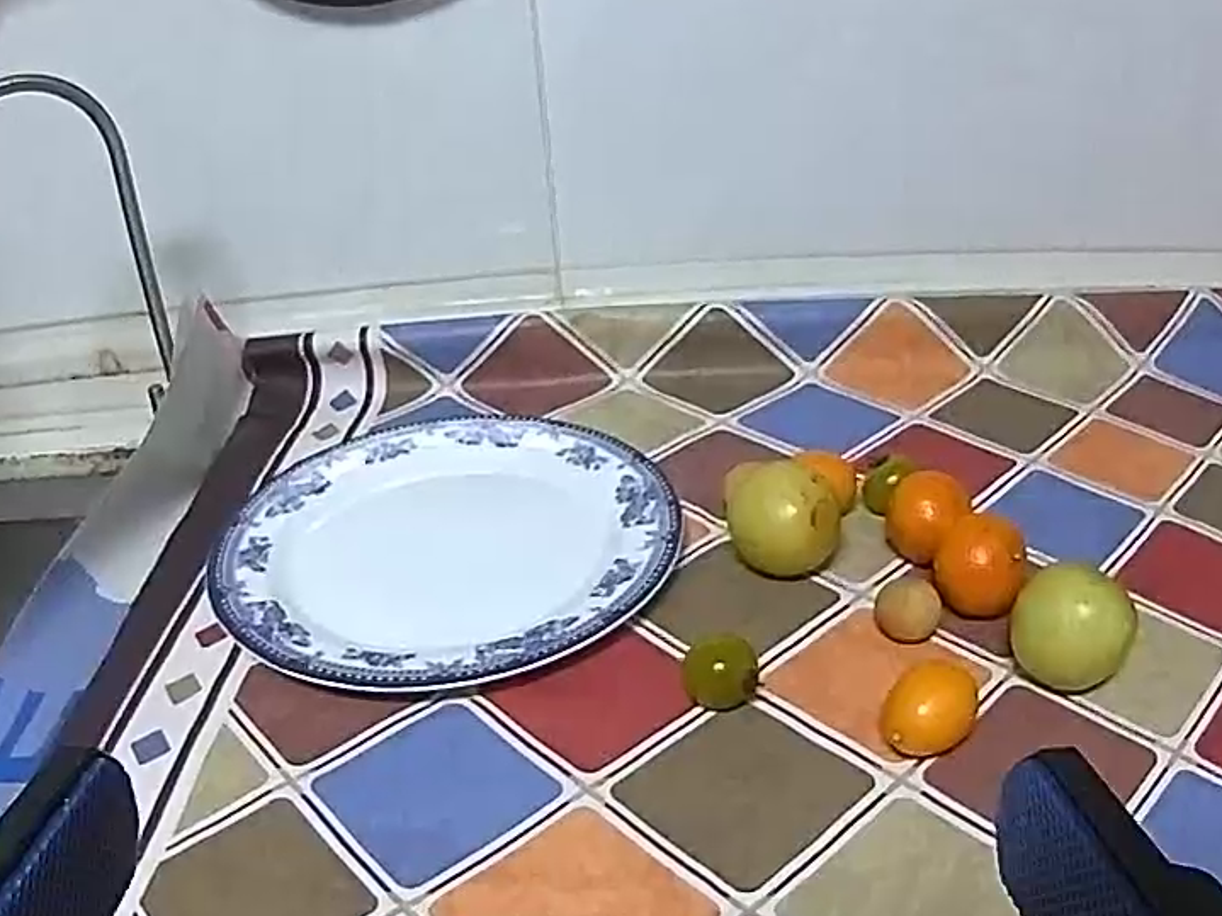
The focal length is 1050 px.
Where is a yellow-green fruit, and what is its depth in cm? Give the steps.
Location: (784, 519)
Opposite edges: (781, 461), (781, 578)
Span in the image = 578 - 461 = 117 px
Physical span ~ 5.0 cm
Distance from the camera = focal length * physical span / span in the image = 1050 * 5.0 / 117 = 44.9 cm
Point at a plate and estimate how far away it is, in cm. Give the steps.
Location: (444, 561)
Opposite edges: (209, 554), (680, 554)
Span in the image = 680 - 209 = 471 px
Physical span ~ 22.4 cm
Distance from the camera = focal length * physical span / span in the image = 1050 * 22.4 / 471 = 49.9 cm
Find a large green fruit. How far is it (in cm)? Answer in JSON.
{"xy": [1073, 626], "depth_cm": 35.5}
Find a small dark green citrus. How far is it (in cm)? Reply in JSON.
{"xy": [719, 668], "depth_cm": 37.9}
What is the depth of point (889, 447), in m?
0.543
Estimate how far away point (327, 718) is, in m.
0.399
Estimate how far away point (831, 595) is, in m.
0.440
